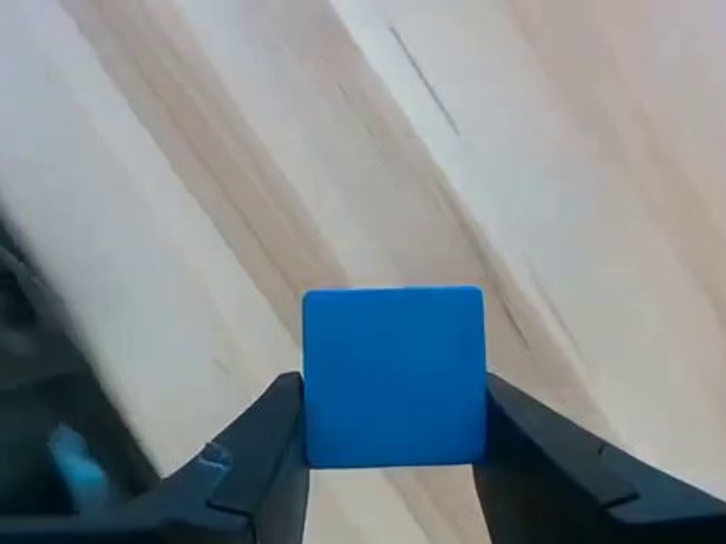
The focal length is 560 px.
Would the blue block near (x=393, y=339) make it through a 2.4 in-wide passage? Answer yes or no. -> yes
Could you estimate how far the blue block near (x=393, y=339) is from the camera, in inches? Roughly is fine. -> approximately 4 in
